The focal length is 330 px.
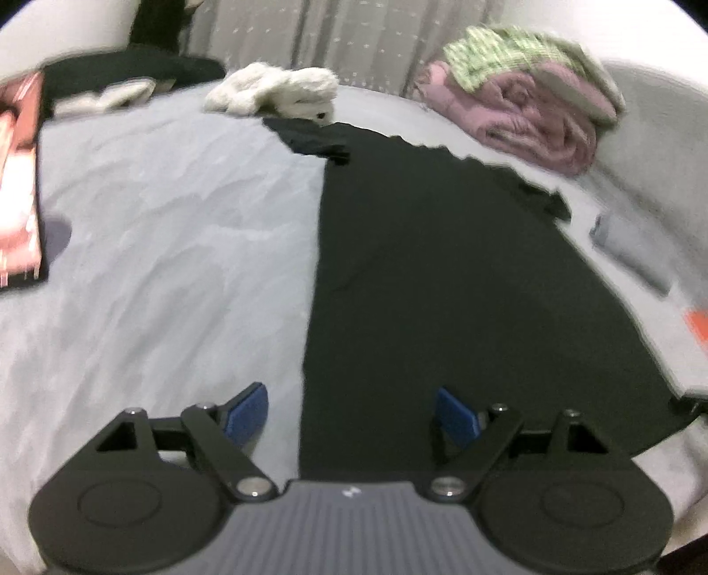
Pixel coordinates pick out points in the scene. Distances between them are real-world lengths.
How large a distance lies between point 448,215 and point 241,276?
0.790 feet

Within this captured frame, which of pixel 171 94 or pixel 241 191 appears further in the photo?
pixel 171 94

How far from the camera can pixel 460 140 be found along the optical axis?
803mm

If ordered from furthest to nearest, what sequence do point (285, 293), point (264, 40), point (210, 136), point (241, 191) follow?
point (264, 40) > point (210, 136) > point (241, 191) > point (285, 293)

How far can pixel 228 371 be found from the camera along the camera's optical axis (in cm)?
15.9

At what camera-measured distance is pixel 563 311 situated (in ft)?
0.872

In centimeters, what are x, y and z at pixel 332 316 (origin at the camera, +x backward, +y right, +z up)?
(-20.4, -1.1, -0.3)

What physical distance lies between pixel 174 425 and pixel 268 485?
1.93 inches

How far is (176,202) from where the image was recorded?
25.5 centimetres

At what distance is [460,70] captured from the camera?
0.925m

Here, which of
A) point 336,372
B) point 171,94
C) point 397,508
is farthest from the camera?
point 171,94

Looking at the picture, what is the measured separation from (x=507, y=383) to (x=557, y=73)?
3.524 feet

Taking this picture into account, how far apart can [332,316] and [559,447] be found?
0.500 feet

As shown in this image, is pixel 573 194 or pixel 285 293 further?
pixel 573 194

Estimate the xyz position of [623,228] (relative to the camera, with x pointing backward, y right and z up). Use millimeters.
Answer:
(-499, 567, 172)

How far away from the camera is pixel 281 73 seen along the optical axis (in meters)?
0.485

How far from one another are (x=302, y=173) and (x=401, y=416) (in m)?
0.296

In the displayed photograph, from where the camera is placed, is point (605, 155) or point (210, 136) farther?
point (605, 155)

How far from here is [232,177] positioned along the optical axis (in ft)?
1.024

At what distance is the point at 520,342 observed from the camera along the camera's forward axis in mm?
224

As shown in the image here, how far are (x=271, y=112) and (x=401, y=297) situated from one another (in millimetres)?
526

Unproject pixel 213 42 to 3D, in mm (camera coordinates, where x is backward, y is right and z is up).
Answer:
(-1597, -964, 1899)

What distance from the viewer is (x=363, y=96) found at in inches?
40.65
